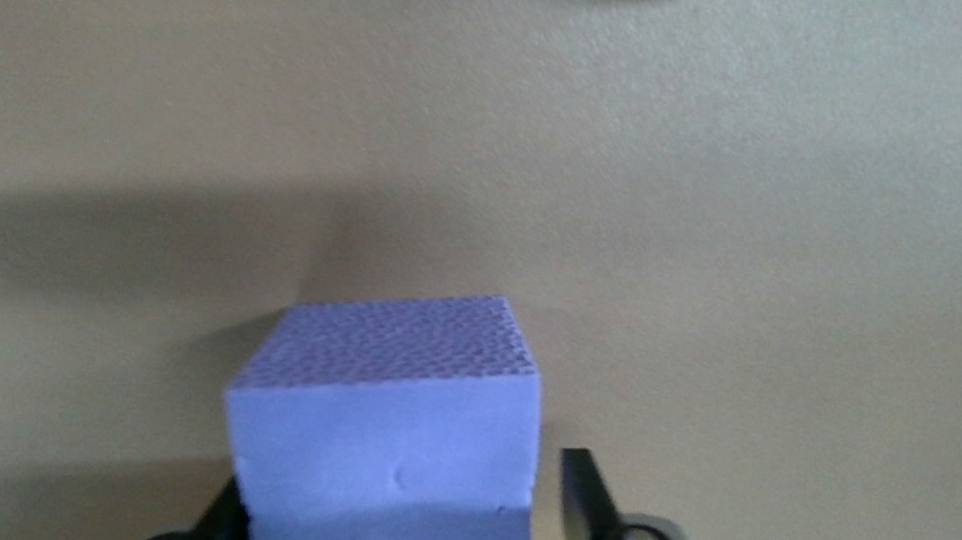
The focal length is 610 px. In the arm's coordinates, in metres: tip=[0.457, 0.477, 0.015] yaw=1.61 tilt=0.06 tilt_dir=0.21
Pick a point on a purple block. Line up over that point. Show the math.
Purple block: at (386, 460)
Where the gripper would land: (420, 471)
Offset right in the image ≈ -0.004 m
Offset up in the image ≈ 0.027 m
Image right, in the arm's axes = (cos(yaw), sin(yaw)) = (cos(1.61), sin(1.61)) = (-0.039, 0.999)
Image up, in the arm's axes = (-sin(yaw), cos(yaw)) = (-0.999, -0.039)
Move = offset right · image right + offset up · image up = -0.004 · (-0.039, 0.999) + 0.027 · (-0.999, -0.039) = (-0.027, -0.005) m
New position = tip + move = (0.457, 0.477) + (-0.027, -0.005) = (0.430, 0.472) m
Distance to move = √((-0.027)² + (-0.005)²) = 0.027 m
Already lined up (within 0.02 m)? 0.027 ≥ 0.02, so no
